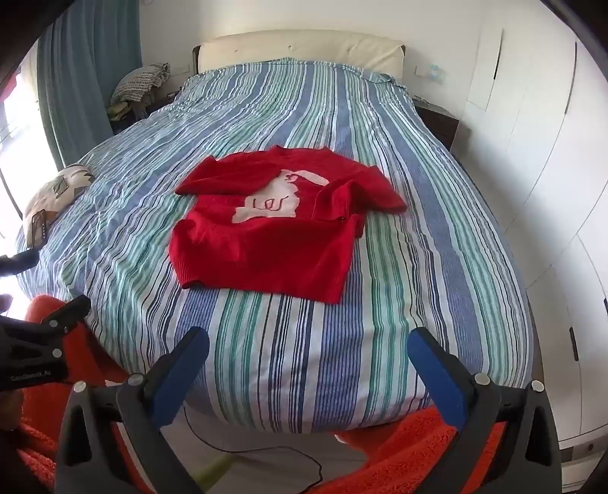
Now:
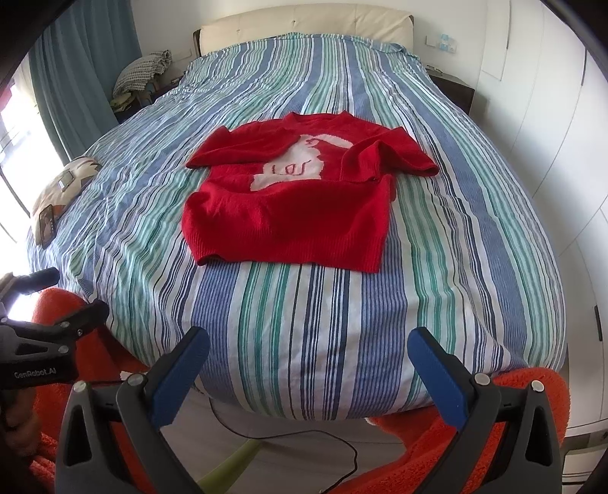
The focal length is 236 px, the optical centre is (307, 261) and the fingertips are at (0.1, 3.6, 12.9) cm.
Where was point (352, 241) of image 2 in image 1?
[318, 275]
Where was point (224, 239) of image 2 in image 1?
[205, 267]
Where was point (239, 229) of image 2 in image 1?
[219, 259]
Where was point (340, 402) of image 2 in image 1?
[303, 415]
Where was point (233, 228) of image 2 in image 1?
[214, 258]
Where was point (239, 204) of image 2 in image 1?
[220, 235]
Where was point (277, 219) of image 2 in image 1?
[253, 252]
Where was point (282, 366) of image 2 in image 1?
[252, 381]
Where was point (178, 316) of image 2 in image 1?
[162, 332]
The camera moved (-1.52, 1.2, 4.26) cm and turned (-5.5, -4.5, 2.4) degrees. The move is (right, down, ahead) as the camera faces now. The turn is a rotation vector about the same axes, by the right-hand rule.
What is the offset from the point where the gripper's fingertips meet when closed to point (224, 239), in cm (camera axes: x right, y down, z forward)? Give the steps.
In image 1: (205, 267)
Lens distortion: small
Without the rotation = (205, 267) rotated by (5.5, 4.5, -2.4) degrees = (226, 248)
Shift in y = 248 − 239 = 9 px, too small to triangulate
Depth ≈ 30.9 cm
Right of the camera ≈ -11.5 cm
Down from the camera ≈ -3.0 cm
Offset = (right, down, depth) − fingertips = (-11.5, -3.0, 30.9) − (0.1, 3.6, 12.9) = (-11.6, -6.6, 18.0) cm
Between the fingers? no
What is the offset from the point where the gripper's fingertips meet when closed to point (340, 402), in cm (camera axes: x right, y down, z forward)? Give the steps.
In image 1: (303, 415)
Lens distortion: too large to triangulate
Depth ≈ 25.6 cm
Right of the camera ≈ 4.2 cm
Down from the camera ≈ 17.8 cm
Offset = (right, down, depth) − fingertips = (4.2, 17.8, 25.6) − (0.1, 3.6, 12.9) = (4.1, 14.2, 12.7) cm
Between the fingers? no
